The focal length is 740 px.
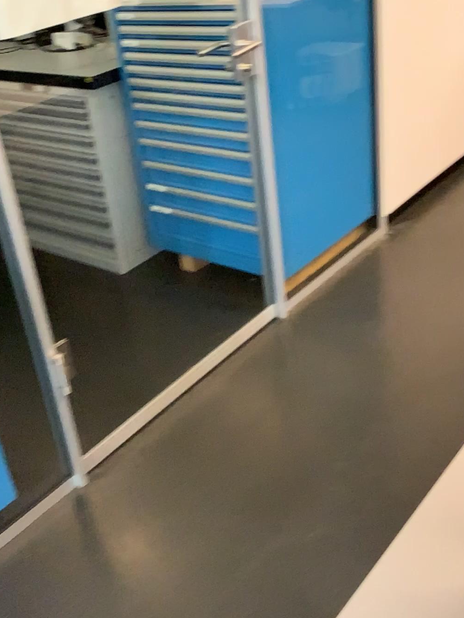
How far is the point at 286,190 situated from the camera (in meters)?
2.72

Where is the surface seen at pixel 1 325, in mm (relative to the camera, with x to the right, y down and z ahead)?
(-958, 70, 3040)

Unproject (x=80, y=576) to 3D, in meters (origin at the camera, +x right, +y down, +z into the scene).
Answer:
(-0.38, 0.67, 1.89)

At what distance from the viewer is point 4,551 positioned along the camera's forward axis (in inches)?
77.3

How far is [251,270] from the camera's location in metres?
3.05

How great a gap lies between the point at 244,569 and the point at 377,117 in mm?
1931

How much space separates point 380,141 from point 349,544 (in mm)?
1791

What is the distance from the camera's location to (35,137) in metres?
3.30

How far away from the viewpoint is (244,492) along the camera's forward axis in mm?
2081

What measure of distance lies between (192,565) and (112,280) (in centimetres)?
162

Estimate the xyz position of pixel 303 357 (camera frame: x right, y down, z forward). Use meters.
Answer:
(0.25, 0.17, 2.62)

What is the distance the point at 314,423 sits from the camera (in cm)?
230

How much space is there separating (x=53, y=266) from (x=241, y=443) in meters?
1.61

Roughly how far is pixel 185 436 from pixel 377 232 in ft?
4.87

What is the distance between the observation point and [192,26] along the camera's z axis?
260 centimetres

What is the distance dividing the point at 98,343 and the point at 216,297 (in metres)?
0.52

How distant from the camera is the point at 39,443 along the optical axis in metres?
2.32

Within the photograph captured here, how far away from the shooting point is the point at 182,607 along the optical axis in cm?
179
